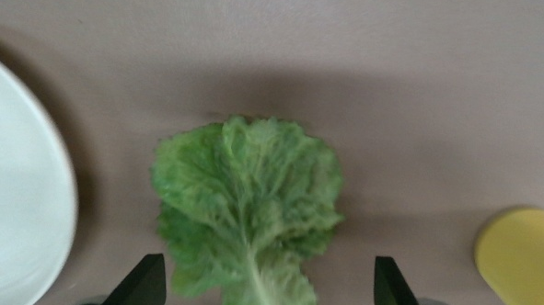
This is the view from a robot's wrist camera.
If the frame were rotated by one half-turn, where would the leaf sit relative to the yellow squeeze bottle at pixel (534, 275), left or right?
right
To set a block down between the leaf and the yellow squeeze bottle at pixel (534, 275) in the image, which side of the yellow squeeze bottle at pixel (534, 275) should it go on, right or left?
left
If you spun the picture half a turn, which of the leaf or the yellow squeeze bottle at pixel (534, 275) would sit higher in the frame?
the yellow squeeze bottle
